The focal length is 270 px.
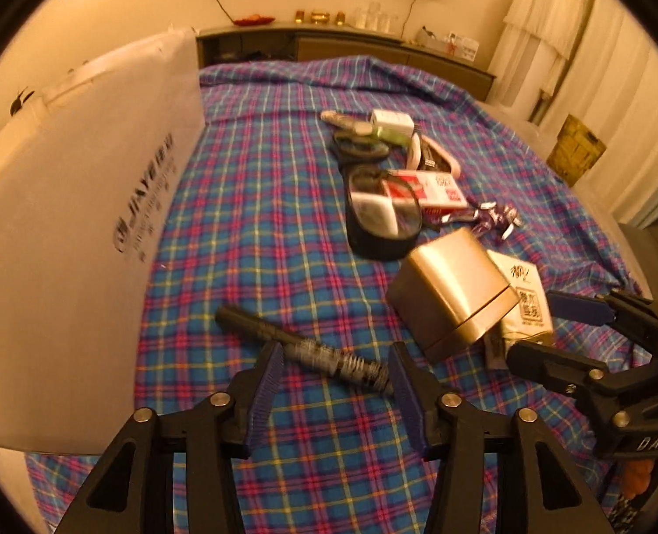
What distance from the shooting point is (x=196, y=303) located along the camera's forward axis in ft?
0.463

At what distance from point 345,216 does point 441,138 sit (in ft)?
0.682

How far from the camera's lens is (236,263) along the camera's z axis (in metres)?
0.158

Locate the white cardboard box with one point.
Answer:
(77, 233)

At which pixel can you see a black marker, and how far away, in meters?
(301, 349), 0.124 meters

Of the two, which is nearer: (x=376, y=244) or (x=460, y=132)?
(x=376, y=244)

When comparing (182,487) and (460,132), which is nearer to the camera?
(182,487)

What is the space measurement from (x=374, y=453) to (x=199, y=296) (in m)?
0.127

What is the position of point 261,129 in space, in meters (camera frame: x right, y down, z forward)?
(-0.069, -0.143, 0.249)

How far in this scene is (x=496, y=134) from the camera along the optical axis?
0.299 m

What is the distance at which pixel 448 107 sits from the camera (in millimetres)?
330

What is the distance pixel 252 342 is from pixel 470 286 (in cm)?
11.0

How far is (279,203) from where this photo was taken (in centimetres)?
19.0

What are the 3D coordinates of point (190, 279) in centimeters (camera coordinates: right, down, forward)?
(-8.4, 0.7, 14.9)

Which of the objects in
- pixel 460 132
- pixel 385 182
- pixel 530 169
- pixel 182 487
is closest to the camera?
pixel 182 487

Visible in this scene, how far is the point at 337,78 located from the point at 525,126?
17.52 inches

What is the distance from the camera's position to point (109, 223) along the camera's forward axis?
0.096 meters

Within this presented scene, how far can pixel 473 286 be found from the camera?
0.374ft

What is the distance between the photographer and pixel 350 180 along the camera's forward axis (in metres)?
0.175

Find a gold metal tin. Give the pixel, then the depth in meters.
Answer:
[452, 292], 0.112 meters

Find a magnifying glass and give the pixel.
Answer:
[382, 217]
